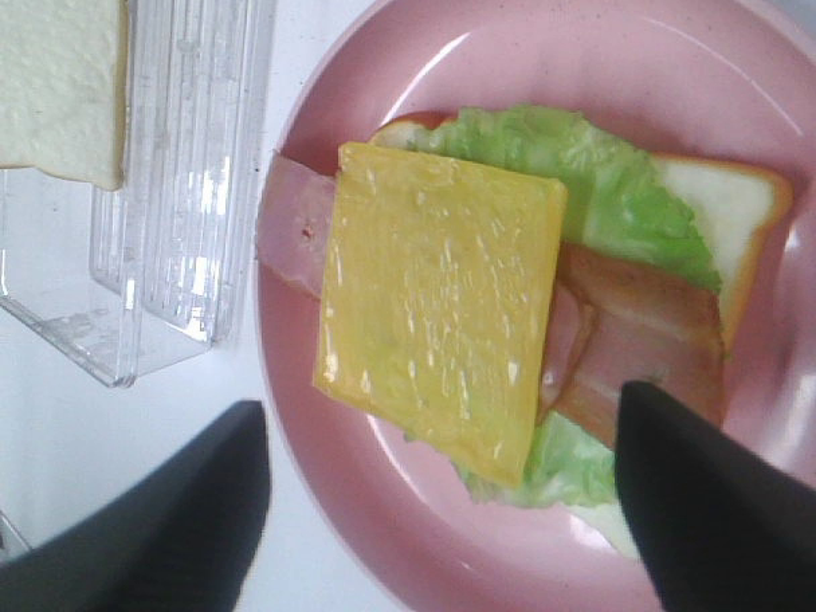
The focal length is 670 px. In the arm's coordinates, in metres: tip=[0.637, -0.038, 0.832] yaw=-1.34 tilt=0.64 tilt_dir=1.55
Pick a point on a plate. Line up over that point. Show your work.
Plate: pixel (675, 61)
Where the gripper would land: (577, 340)
Error right in the image ≈ 0.011 m
Error up in the image ≈ 0.071 m
Image right, in the arm's axes = (cos(yaw), sin(yaw)) = (cos(-1.34), sin(-1.34)) = (0.229, -0.973)
Image up, in the arm's axes = (-sin(yaw), cos(yaw)) = (0.973, 0.229)
Move = error right · image right + error up · image up = 0.011 · (0.229, -0.973) + 0.071 · (0.973, 0.229) = (0.072, 0.006) m
Goal = tip + move = (0.637, -0.038) + (0.072, 0.006) = (0.709, -0.032) m
Length of the move = √(0.072² + 0.006²) = 0.072 m
Lined up to begin with (within 0.02 m)? 0.072 ≥ 0.02, so no
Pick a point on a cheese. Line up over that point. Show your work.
Cheese: pixel (443, 257)
Where the gripper would land: (577, 340)
Error right in the image ≈ -0.040 m
Error up in the image ≈ 0.018 m
Image right, in the arm's axes = (cos(yaw), sin(yaw)) = (cos(-1.34), sin(-1.34)) = (0.229, -0.973)
Image up, in the arm's axes = (-sin(yaw), cos(yaw)) = (0.973, 0.229)
Move = error right · image right + error up · image up = -0.040 · (0.229, -0.973) + 0.018 · (0.973, 0.229) = (0.008, 0.043) m
Goal = tip + move = (0.637, -0.038) + (0.008, 0.043) = (0.645, 0.005) m
Length of the move = √(0.008² + 0.043²) = 0.044 m
Lined up to begin with (within 0.02 m)? 0.044 ≥ 0.02, so no
